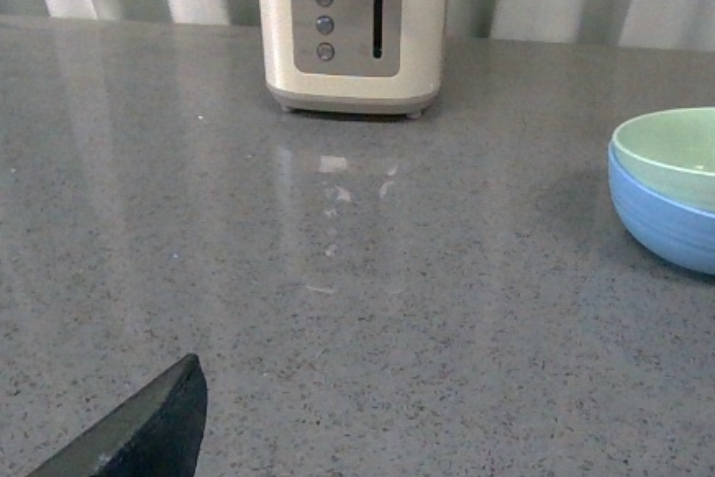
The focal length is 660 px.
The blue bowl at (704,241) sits 28.7 centimeters from the gripper's fingertips.
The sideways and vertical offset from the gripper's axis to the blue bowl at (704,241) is 14.8 centimeters to the right and 10.4 centimeters down.
